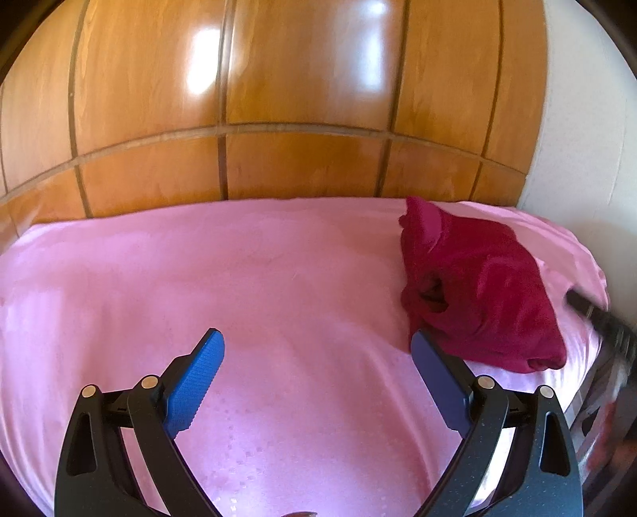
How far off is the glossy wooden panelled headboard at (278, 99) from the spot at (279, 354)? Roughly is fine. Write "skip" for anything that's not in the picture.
465 millimeters
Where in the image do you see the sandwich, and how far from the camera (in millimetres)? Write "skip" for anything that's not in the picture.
skip
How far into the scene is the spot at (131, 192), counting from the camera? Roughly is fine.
420 millimeters
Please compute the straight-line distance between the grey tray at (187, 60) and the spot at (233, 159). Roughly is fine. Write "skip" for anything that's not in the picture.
skip
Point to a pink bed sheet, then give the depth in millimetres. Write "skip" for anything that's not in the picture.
(247, 278), 275 millimeters
